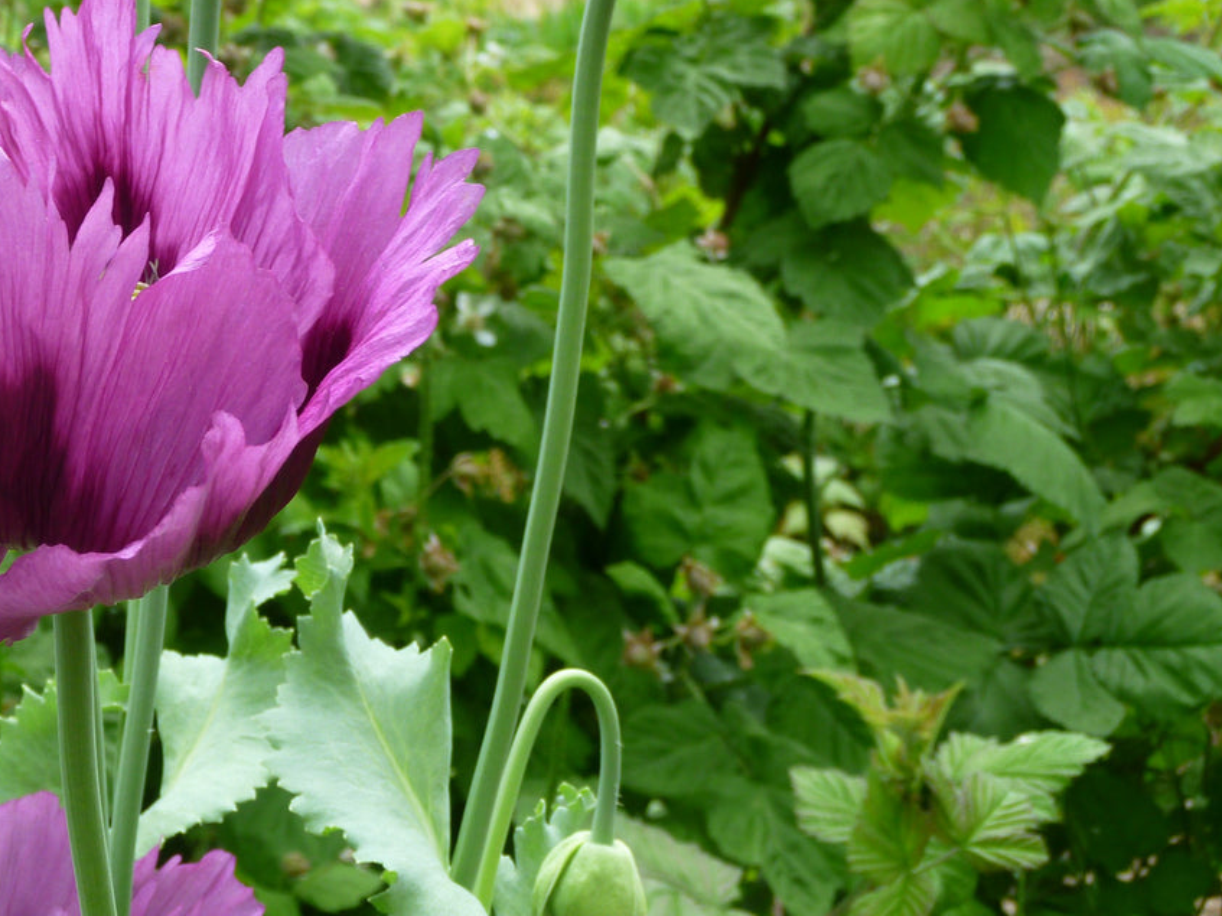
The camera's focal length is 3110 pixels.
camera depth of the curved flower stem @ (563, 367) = 54.2cm
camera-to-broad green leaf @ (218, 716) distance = 61.7cm
